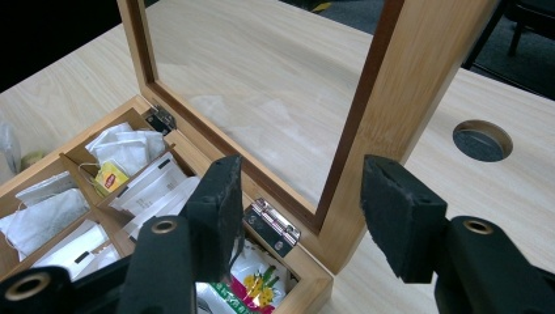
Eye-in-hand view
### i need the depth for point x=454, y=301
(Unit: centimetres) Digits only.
6.2

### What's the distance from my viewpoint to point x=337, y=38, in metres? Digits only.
0.386

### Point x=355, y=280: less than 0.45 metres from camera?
Yes

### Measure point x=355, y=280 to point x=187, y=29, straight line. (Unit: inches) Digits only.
16.8

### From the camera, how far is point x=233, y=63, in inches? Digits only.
15.2

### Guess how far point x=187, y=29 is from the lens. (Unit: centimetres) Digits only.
44.9

